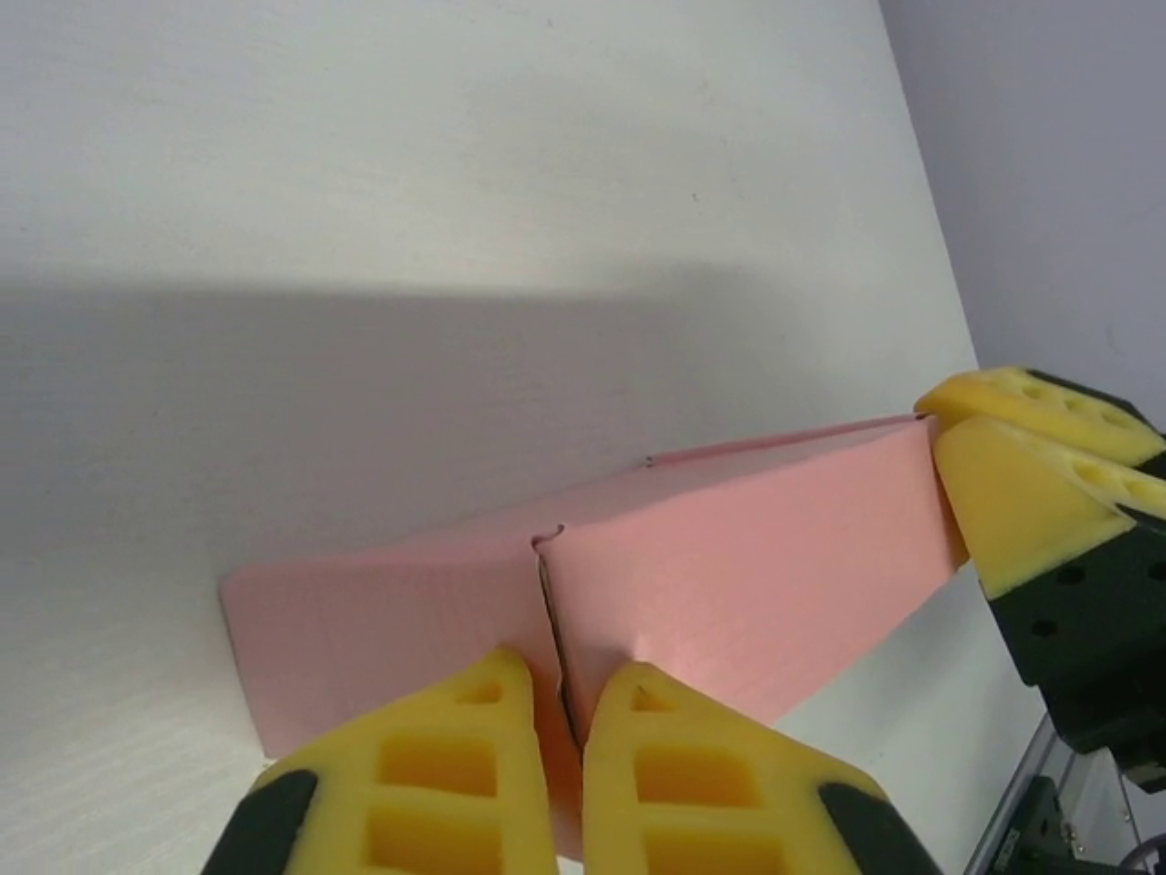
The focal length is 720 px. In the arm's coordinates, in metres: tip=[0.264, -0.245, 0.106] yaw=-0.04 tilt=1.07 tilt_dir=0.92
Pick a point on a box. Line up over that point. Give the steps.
Box: pixel (729, 567)
Spot straight below the gripper: (291, 697)
Offset right in the image ≈ 0.026 m
Offset up in the image ≈ 0.020 m
Image right, in the arm's axes = (cos(yaw), sin(yaw)) = (cos(-0.04), sin(-0.04)) = (0.999, -0.040)
Image up, in the arm's axes = (-sin(yaw), cos(yaw)) = (0.040, 0.999)
Move = offset right × image right + offset up × image up = 0.026 × (0.999, -0.040) + 0.020 × (0.040, 0.999) = (0.027, 0.019) m
Goal = tip + move = (0.264, -0.245) + (0.027, 0.019) = (0.291, -0.226) m
Distance to move = √(0.027² + 0.019²) = 0.033 m
Lined up already (within 0.02 m)? 0.033 ≥ 0.02, so no
